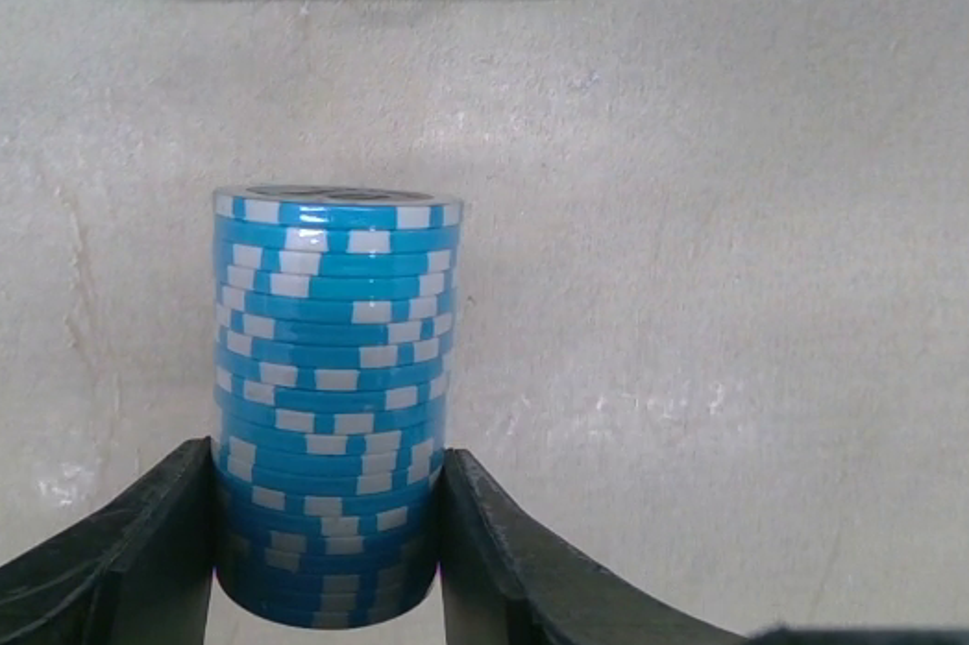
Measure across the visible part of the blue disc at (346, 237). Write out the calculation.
Physical size ≈ 3.7 cm
Edges: (214, 233), (456, 242)
Size in pixels = √((456 − 214)² + (242 − 233)²) = 242 px
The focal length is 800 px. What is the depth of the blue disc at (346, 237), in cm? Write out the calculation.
Distance from the camera = focal length × physical size ÷ size in pixels = 800 × 3.7 ÷ 242 = 12.2 cm
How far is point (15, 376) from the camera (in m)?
0.210
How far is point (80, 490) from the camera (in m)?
0.218
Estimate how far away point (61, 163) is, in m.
0.197
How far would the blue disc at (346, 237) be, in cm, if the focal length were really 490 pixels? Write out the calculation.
Distance from the camera = focal length × physical size ÷ size in pixels = 490 × 3.7 ÷ 242 = 7.5 cm
